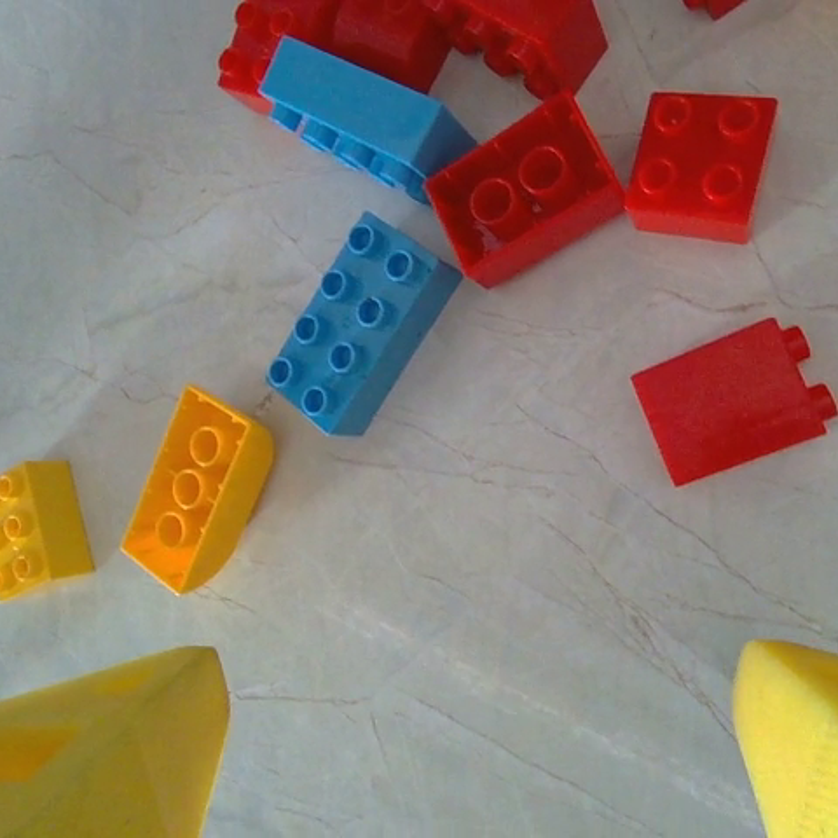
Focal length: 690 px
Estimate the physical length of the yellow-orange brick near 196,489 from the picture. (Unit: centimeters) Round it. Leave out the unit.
6
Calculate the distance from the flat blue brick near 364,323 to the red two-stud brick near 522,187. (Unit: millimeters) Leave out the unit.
60
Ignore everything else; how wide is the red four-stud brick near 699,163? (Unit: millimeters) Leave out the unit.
32
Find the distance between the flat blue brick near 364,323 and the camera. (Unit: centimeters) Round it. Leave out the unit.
20
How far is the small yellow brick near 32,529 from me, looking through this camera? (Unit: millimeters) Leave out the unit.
260
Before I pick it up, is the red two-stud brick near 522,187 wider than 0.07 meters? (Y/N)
N.
